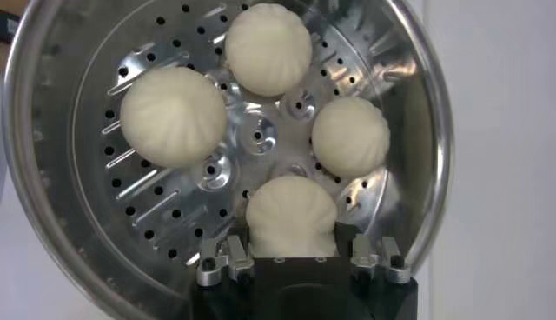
The real-world width of the others is close to 2.7 inches.
